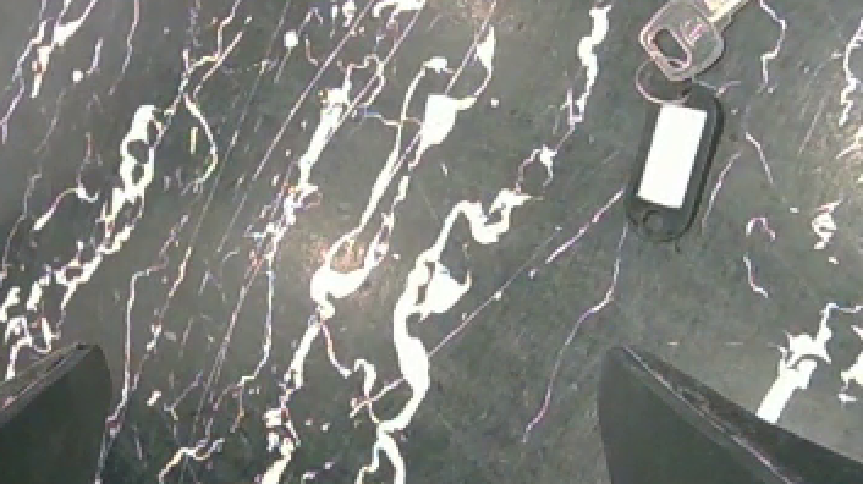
Best lateral move for the gripper to clear the silver key: left.
From the camera's view, the hand is located, with respect to the black-rimmed tag, on the left.
Toward the black-rimmed tag, the silver key must move in the image in this vertical direction: down.
